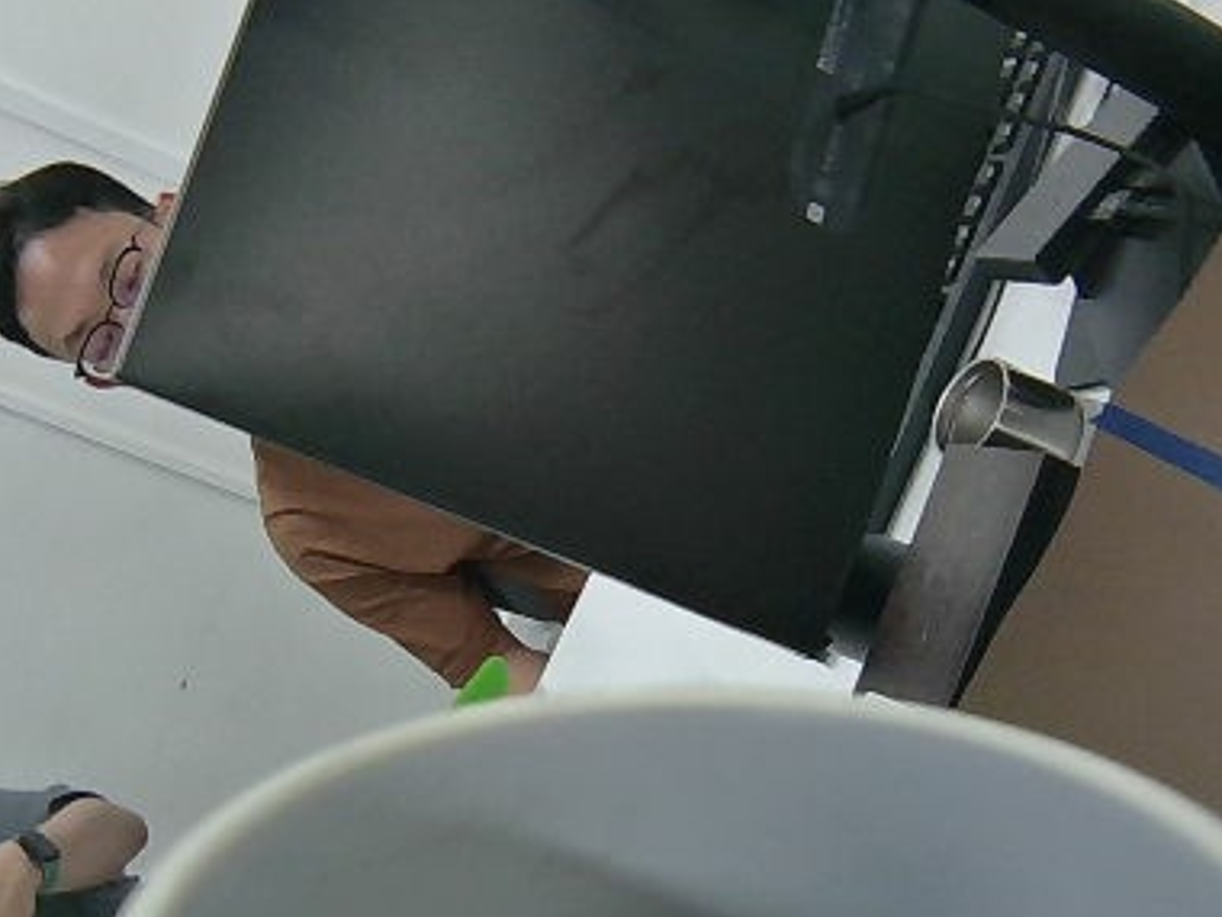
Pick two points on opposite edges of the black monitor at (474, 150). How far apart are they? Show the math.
Real size ≈ 31.6 cm
Opposite edges: (228, 61), (932, 317)
Size in the image = √((932 − 228)² + (317 − 61)²) = 749 px
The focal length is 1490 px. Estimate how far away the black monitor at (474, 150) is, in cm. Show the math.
Distance = focal length × real size ÷ size in the image = 1490 × 31.6 ÷ 749 = 62.9 cm
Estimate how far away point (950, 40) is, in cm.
66.1
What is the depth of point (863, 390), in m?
0.647
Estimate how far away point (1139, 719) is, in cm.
50.9
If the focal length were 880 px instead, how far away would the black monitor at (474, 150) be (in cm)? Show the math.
Distance = focal length × real size ÷ size in the image = 880 × 31.6 ÷ 749 = 37.1 cm
